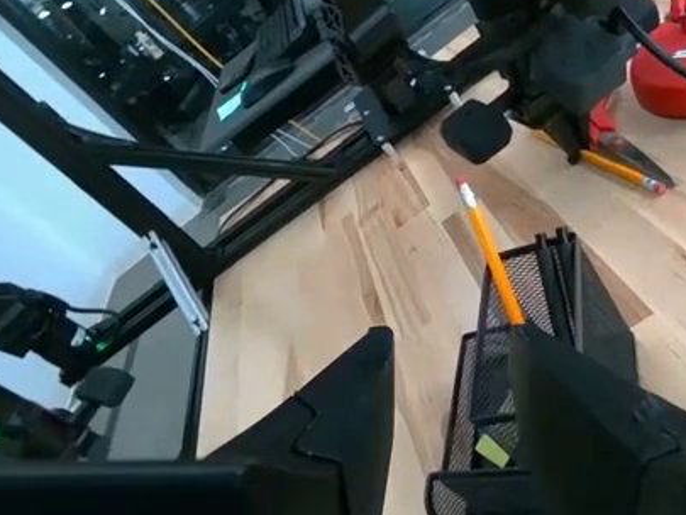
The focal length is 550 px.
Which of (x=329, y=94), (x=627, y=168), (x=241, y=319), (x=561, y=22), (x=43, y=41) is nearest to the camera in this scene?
(x=561, y=22)

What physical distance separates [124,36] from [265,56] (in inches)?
107.43

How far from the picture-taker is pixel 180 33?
349.3 cm

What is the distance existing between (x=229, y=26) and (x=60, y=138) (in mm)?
3151

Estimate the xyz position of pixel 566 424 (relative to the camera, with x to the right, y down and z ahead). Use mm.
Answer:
(32, 24, 76)

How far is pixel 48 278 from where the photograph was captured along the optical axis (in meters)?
3.343

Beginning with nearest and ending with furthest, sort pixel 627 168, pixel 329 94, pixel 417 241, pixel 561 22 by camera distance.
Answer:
pixel 561 22, pixel 627 168, pixel 417 241, pixel 329 94

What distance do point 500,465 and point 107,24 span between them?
374.9 centimetres

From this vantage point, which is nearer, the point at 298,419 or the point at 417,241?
the point at 298,419

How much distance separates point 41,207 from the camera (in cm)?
329.8

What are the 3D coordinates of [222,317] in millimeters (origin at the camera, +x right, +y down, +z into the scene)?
(-148, 75, 713)

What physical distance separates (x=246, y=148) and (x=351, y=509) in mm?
1074

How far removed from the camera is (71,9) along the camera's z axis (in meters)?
3.359

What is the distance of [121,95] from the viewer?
11.820 feet

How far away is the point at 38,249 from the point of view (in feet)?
10.840

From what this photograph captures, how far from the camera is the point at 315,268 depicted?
646 mm

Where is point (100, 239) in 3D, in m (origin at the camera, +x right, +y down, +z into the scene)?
(-1.445, -0.108, 3.498)

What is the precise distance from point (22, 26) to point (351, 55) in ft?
11.319

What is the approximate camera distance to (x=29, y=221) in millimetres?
3270

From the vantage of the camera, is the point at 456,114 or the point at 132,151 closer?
the point at 456,114

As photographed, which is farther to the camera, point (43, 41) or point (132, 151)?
point (43, 41)

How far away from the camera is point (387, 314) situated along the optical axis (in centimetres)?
50.7

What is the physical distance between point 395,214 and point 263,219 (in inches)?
9.80
